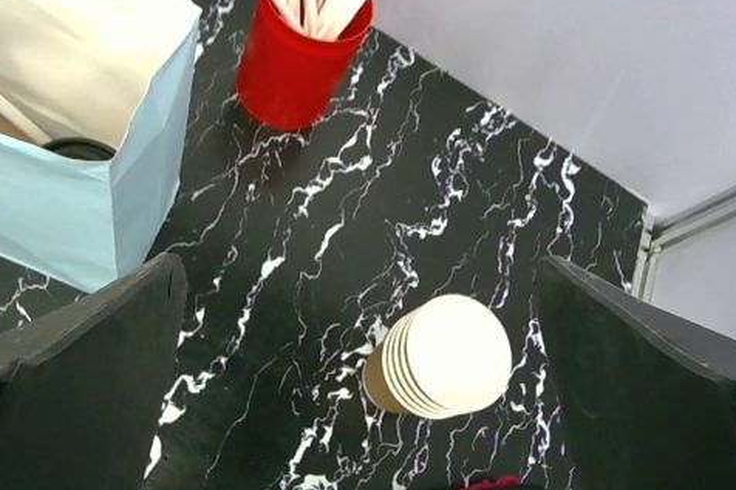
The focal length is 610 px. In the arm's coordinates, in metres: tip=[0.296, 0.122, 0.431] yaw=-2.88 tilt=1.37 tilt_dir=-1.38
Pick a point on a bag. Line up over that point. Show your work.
Bag: at (3, 10)
Going straight down, the gripper lands at: (195, 435)
Gap right in the picture ≈ -0.181 m
Gap up in the picture ≈ 0.257 m
Picture right, in the arm's axes = (cos(yaw), sin(yaw)) = (cos(-2.88), sin(-2.88)) = (-0.966, -0.259)
Picture up, in the arm's axes = (-sin(yaw), cos(yaw)) = (0.259, -0.966)
Move = gap right × picture right + gap up × picture up = -0.181 × (-0.966, -0.259) + 0.257 × (0.259, -0.966) = (0.241, -0.201) m
Target = tip + move = (0.296, 0.122) + (0.241, -0.201) = (0.537, -0.079) m
Length of the move = √(0.241² + (-0.201)²) = 0.314 m
Lined up already (within 0.02 m)? 0.314 ≥ 0.02, so no
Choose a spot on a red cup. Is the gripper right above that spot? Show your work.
Red cup: at (291, 71)
Going straight down, the gripper lands at: (195, 435)
Gap right in the picture ≈ 0.041 m
Gap up in the picture ≈ 0.311 m
Picture right, in the arm's axes = (cos(yaw), sin(yaw)) = (cos(-2.88), sin(-2.88)) = (-0.966, -0.259)
Picture up, in the arm's axes = (-sin(yaw), cos(yaw)) = (0.259, -0.966)
Move = gap right × picture right + gap up × picture up = 0.041 × (-0.966, -0.259) + 0.311 × (0.259, -0.966) = (0.041, -0.311) m
Target = tip + move = (0.296, 0.122) + (0.041, -0.311) = (0.337, -0.189) m
Length of the move = √(0.041² + (-0.311)²) = 0.314 m
Lined up (within 0.02 m)? 0.314 ≥ 0.02, so no
